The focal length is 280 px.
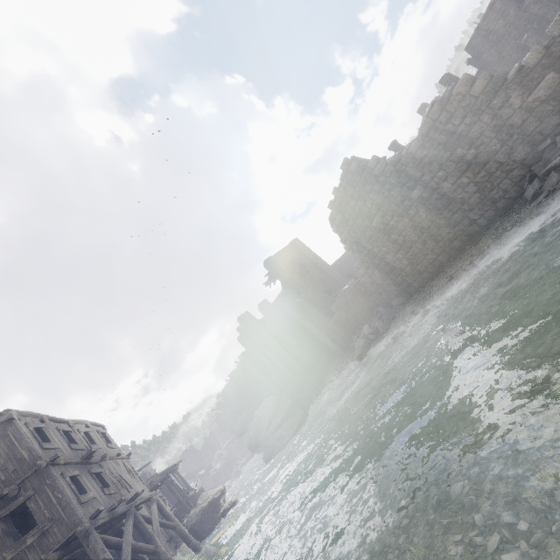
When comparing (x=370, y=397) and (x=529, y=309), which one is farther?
(x=370, y=397)

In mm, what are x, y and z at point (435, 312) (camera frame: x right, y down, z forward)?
(6362, 1344, 11469)

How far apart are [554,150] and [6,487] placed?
22.0m

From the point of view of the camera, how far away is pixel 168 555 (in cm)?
1317

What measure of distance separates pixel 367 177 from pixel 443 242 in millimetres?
4874

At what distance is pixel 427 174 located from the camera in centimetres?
1213

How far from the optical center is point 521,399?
4.49 meters

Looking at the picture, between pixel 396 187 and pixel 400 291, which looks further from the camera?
pixel 400 291

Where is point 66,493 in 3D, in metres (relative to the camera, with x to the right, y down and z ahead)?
(-7.91, 7.91, 10.35)

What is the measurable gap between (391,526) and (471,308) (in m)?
6.80

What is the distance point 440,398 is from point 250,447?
28073mm

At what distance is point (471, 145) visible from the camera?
34.6 feet

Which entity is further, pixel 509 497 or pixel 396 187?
pixel 396 187

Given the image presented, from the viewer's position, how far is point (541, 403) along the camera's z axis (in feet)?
13.4

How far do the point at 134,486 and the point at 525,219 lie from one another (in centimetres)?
2257

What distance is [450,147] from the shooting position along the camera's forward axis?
11039mm

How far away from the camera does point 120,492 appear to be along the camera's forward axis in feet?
46.2

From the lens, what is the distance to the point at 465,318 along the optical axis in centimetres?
889

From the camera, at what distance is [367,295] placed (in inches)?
747

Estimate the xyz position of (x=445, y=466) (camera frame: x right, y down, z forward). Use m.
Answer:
(2.85, 3.21, 4.81)

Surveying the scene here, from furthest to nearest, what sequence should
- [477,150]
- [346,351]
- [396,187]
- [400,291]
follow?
[346,351]
[400,291]
[396,187]
[477,150]

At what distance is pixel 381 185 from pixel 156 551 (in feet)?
67.1

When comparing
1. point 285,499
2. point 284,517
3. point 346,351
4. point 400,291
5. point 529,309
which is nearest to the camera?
point 529,309
